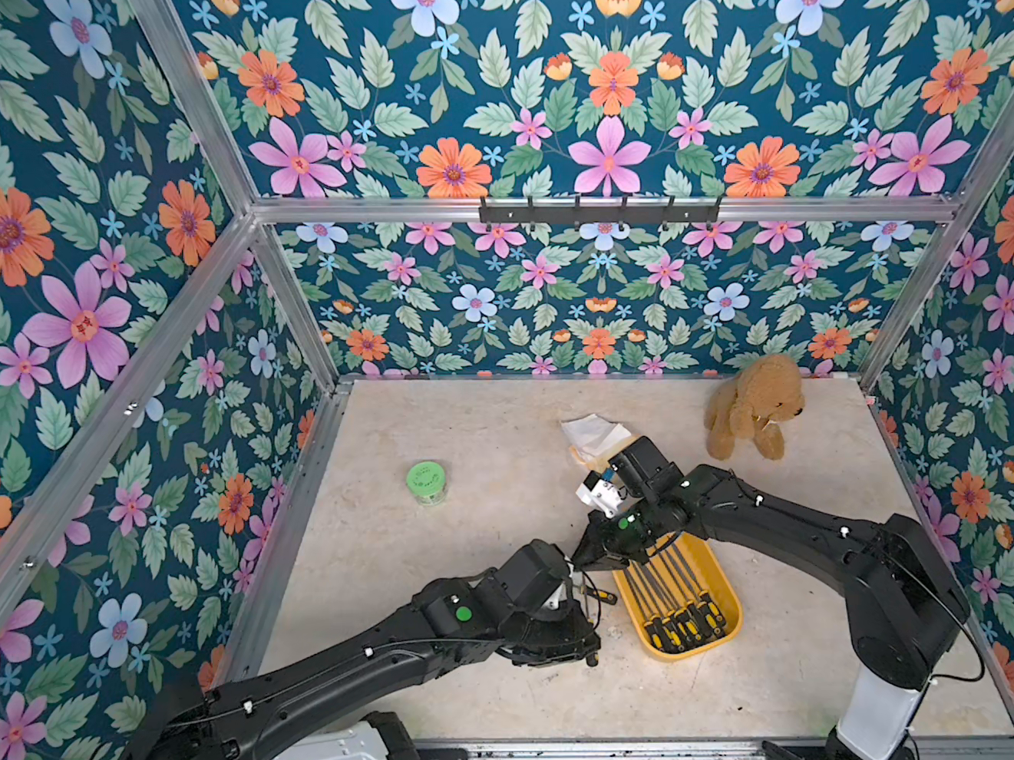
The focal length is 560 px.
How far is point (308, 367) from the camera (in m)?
1.21
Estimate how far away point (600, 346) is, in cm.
121.0
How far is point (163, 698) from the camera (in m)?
0.42
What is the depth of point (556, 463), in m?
1.08
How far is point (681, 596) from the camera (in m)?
0.91
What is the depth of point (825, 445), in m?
1.11
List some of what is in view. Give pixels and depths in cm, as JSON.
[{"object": "file tool six", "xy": [666, 623], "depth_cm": 87.8}, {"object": "file tool three", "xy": [685, 608], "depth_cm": 89.7}, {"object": "file tool one", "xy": [711, 611], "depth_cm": 88.5}, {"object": "file tool eight", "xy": [609, 599], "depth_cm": 90.0}, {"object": "file tool four", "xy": [685, 619], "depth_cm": 86.9}, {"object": "file tool two", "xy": [701, 614], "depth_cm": 88.5}]
